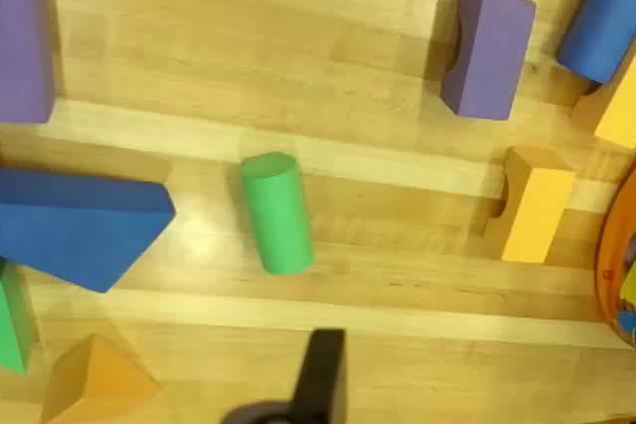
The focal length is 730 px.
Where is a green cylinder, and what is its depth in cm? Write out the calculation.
Location: (270, 171)
Opposite edges: (266, 153), (289, 274)
Apparent size = sqrt((289 - 266)^2 + (274 - 153)^2) = 123 px
Actual size: about 8.1 cm
Distance from the camera = focal length * actual size / apparent size = 730 * 8.1 / 123 = 48.1 cm
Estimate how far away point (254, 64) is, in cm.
45.1
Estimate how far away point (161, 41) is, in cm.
42.9
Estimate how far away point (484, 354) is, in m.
0.64
